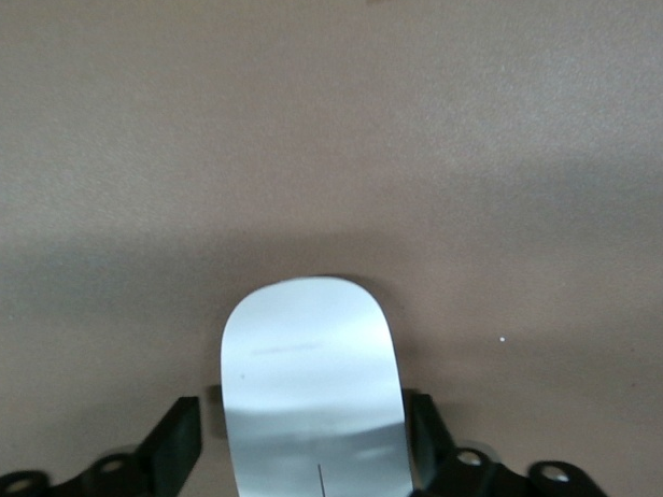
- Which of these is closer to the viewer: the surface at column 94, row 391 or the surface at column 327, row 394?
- the surface at column 327, row 394
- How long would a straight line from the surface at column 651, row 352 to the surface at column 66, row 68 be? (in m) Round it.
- 0.23 m
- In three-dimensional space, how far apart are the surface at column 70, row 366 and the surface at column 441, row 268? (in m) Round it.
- 0.14 m
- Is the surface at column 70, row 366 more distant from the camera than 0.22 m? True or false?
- false
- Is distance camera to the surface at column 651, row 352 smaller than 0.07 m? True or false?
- false
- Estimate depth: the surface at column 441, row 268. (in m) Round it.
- 0.14 m
